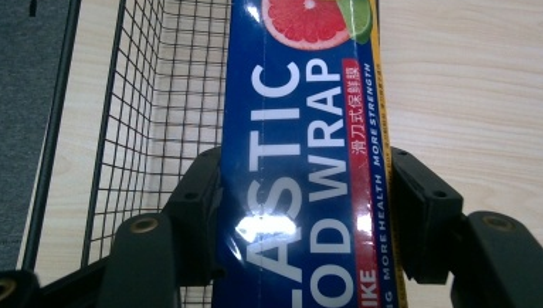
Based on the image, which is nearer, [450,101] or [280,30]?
[280,30]

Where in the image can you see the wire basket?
(163, 85)

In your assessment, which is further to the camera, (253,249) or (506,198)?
(506,198)

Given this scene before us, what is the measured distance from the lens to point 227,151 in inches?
3.48

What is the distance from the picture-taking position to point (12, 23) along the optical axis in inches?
34.14

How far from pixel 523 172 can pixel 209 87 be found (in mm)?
276

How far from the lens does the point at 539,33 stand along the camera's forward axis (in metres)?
0.281

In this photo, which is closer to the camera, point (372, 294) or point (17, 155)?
point (372, 294)

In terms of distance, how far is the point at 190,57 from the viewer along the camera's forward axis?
0.246 meters

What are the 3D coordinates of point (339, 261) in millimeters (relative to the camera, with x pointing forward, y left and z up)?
(78, -17, -27)

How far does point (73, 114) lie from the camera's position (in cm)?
23.3

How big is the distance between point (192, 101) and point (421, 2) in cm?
22.2

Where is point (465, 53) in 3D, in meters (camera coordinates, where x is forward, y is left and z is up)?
(0.271, -0.174, 0.090)

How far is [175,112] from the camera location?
239 millimetres

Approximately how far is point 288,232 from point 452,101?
0.247 meters

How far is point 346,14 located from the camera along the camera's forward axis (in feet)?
0.313

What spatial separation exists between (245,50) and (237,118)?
0.022 m

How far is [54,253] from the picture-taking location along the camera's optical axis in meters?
0.220
